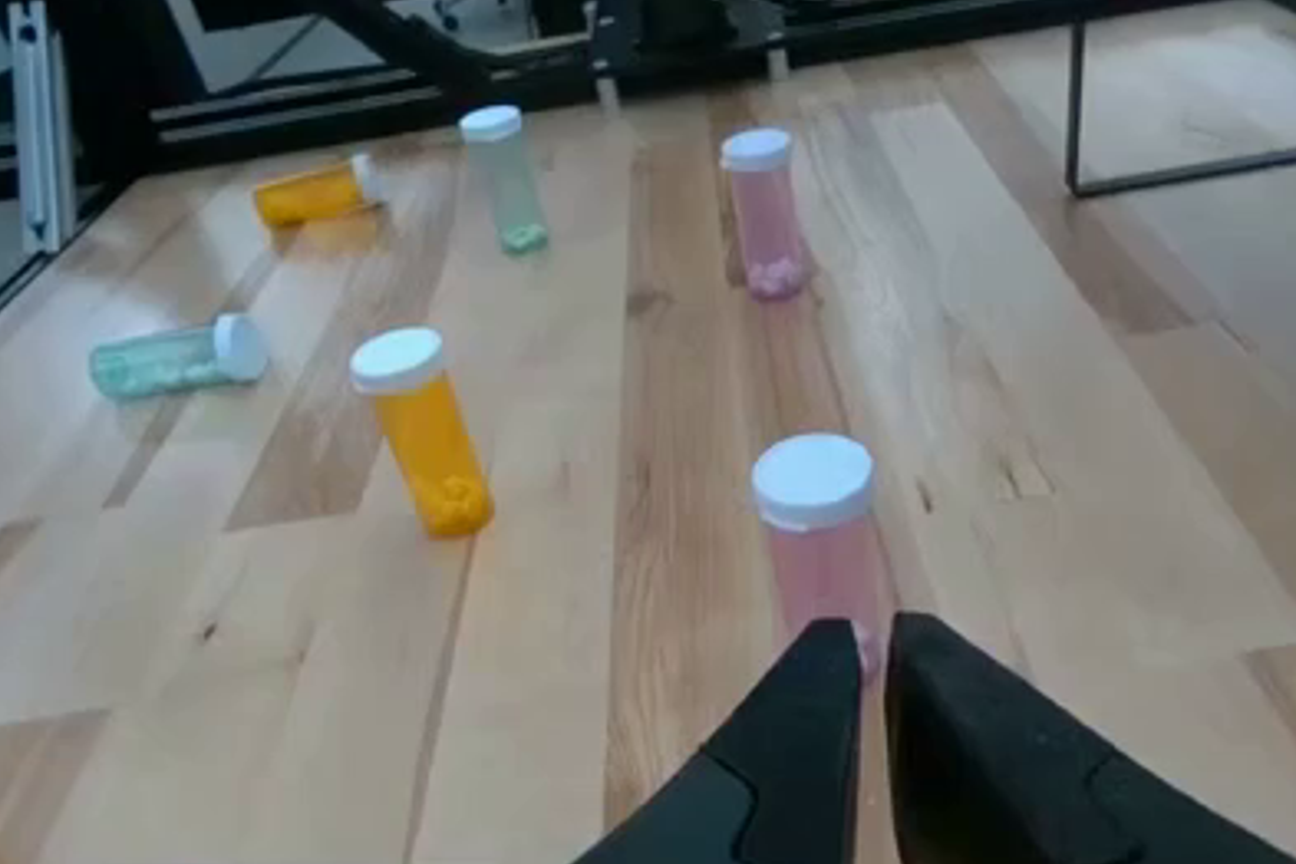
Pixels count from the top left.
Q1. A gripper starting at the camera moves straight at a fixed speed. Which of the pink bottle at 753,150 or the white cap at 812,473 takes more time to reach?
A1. The pink bottle.

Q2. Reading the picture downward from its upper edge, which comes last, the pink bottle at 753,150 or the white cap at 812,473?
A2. The white cap.

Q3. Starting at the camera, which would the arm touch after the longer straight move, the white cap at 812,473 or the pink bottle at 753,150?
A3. The pink bottle.

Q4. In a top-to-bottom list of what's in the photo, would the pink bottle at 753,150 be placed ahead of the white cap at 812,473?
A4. Yes.

